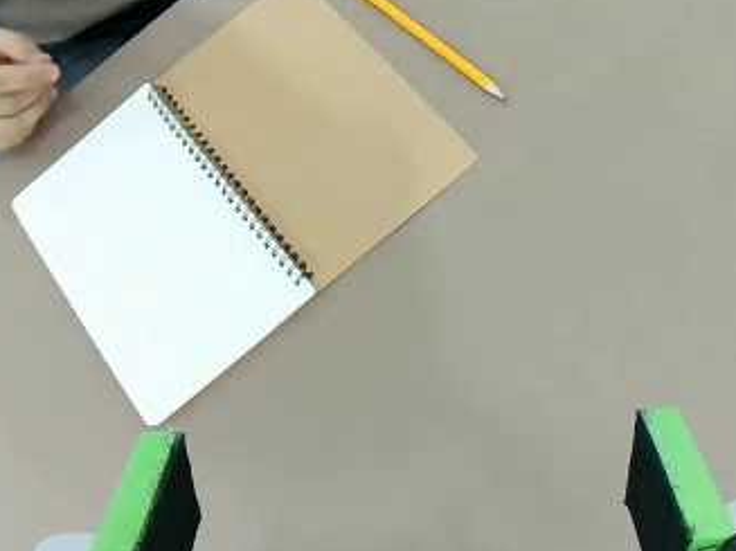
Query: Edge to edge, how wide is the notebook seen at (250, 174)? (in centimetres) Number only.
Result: 28.0
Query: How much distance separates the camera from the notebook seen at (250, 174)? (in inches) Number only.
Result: 22.0
